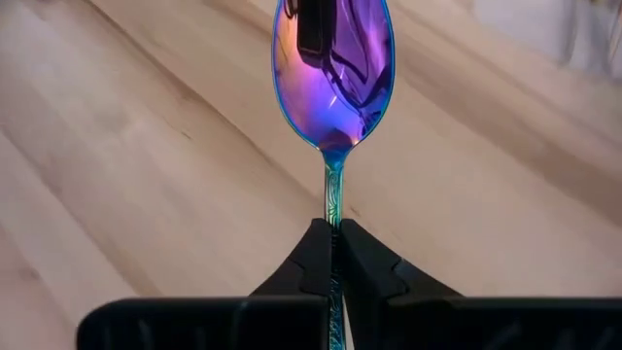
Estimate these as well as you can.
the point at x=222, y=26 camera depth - 27.4 centimeters.
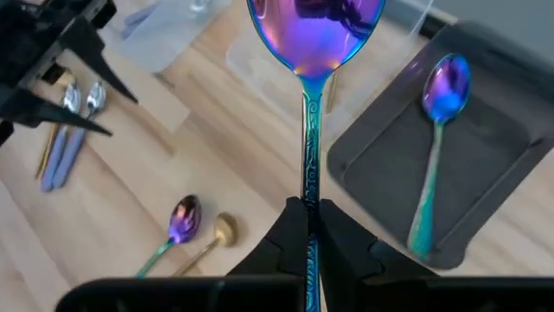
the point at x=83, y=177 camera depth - 44.9 centimeters.
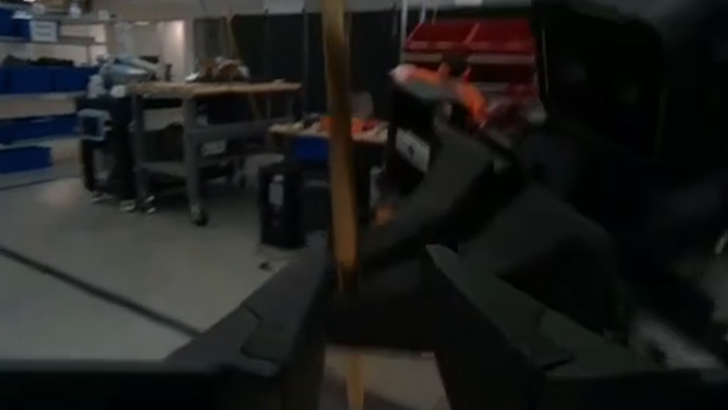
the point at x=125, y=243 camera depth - 317.2 centimeters.
